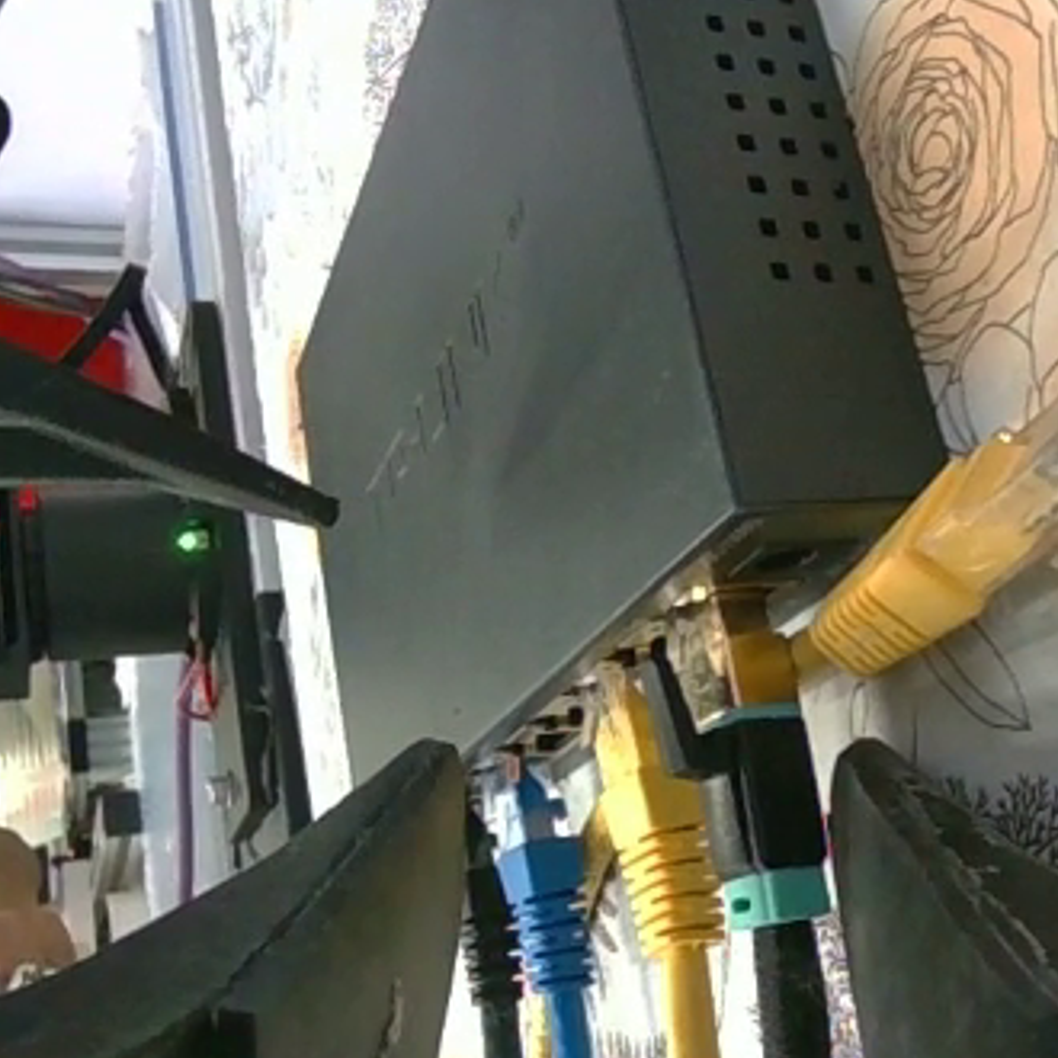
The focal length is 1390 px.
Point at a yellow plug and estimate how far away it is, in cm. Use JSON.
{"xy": [1021, 501], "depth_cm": 11.1}
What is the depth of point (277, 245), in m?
0.421
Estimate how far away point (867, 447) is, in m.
0.132
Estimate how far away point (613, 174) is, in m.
0.144
